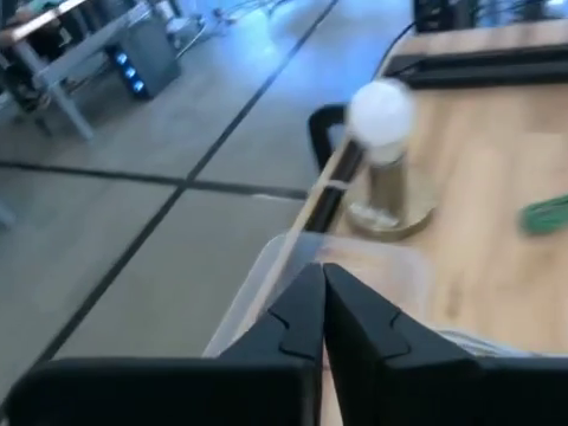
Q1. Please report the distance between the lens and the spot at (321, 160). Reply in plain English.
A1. The camera is separated from the spot at (321, 160) by 1.9 feet.

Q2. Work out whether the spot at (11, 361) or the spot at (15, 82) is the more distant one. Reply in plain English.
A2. Given the spot at (11, 361) and the spot at (15, 82), the farther one from the lens is the spot at (15, 82).

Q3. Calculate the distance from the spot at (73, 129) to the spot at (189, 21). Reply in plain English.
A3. Measured in 3D, the distance from the spot at (73, 129) to the spot at (189, 21) is 5.3 feet.

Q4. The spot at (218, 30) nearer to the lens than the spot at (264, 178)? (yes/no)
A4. no

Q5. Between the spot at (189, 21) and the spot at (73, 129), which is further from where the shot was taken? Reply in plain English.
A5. Between the spot at (73, 129) and the spot at (189, 21), the greater distance from the camera belongs to the spot at (189, 21).

